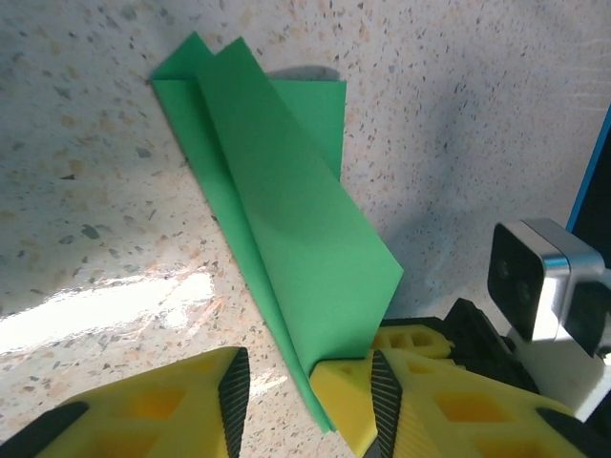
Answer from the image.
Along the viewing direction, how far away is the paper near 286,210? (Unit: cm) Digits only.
12.2
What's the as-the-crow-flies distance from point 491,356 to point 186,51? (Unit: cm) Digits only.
17.9
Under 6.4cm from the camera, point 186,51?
nope
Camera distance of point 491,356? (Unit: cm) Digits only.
17.5
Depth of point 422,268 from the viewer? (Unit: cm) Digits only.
24.8
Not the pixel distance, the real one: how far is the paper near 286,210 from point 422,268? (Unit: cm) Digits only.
15.5
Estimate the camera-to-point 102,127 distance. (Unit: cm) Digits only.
9.7
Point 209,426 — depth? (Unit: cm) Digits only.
6.2
